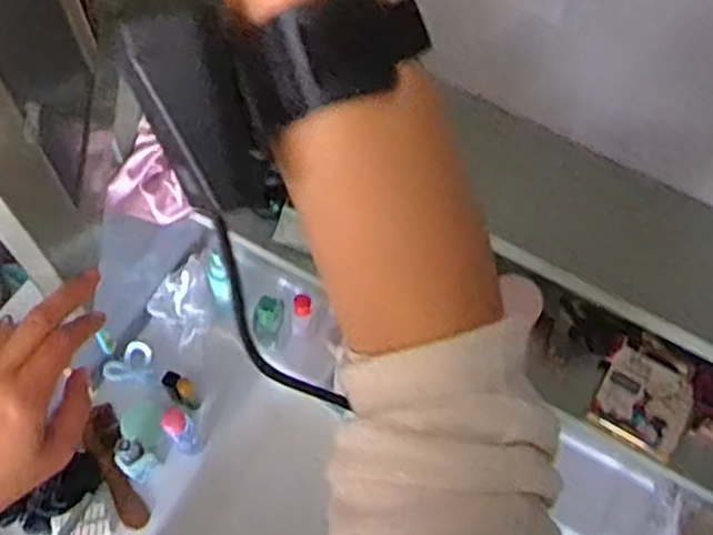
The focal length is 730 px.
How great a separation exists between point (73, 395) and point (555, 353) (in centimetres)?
41.7

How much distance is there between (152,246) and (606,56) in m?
0.685

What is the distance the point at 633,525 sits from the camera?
0.907 metres

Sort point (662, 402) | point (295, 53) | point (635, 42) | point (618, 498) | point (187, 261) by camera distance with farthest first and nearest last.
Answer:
1. point (187, 261)
2. point (618, 498)
3. point (662, 402)
4. point (635, 42)
5. point (295, 53)

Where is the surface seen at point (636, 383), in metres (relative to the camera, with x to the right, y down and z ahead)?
(0.245, 0.102, 0.642)

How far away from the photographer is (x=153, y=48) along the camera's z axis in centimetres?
23.2

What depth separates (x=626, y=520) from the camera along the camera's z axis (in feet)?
2.998

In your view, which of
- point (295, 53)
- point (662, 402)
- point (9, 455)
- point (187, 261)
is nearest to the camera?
point (295, 53)

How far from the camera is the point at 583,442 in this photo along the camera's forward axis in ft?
3.111

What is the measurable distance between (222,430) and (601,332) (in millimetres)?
508

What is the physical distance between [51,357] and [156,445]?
0.559 metres

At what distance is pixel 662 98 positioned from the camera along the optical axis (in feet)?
1.635

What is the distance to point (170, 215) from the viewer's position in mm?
712

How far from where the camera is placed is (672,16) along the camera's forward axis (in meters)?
0.435

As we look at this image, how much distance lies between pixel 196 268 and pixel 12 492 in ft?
2.016

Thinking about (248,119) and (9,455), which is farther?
(9,455)

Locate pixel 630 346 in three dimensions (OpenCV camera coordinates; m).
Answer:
(0.242, 0.070, 0.650)

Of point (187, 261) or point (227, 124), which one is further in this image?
point (187, 261)

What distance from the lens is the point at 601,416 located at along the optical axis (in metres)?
0.632

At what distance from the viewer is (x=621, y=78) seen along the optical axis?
0.495 metres

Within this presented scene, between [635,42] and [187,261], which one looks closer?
[635,42]

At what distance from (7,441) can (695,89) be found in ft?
1.547

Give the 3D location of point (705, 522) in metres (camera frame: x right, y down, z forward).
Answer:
(0.437, 0.319, 0.919)
